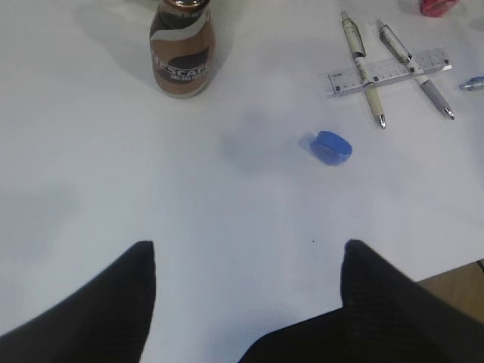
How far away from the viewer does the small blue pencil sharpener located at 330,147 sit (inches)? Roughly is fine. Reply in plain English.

Approximately 15 inches.

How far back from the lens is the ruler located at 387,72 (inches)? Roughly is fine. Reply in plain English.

Its depth is about 17 inches.

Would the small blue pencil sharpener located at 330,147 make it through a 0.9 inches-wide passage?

No.

